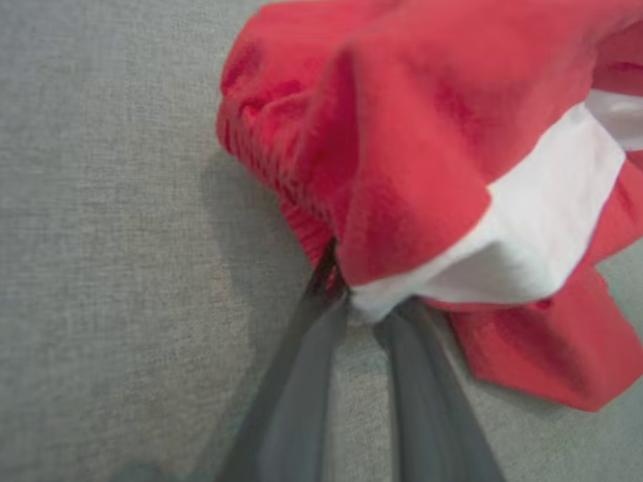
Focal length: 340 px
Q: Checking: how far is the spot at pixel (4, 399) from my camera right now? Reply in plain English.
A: The estimated depth of the spot at pixel (4, 399) from the camera is 7.8 cm.
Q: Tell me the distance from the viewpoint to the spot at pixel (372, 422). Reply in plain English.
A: As far as I can tell, the spot at pixel (372, 422) is 11.3 cm from the camera.
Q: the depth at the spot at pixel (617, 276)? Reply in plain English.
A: The depth of the spot at pixel (617, 276) is 25.3 cm.
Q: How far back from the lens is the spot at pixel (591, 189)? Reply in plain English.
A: The spot at pixel (591, 189) appears at a camera distance of 10.6 cm.
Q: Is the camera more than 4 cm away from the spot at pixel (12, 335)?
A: Yes
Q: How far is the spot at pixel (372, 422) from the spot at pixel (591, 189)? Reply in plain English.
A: In the real scene, the spot at pixel (372, 422) and the spot at pixel (591, 189) are separated by 10.8 cm, point to point.
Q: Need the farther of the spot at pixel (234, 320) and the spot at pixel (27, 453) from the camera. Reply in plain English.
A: Of the spot at pixel (234, 320) and the spot at pixel (27, 453), the more distant from the viewpoint is the spot at pixel (234, 320).
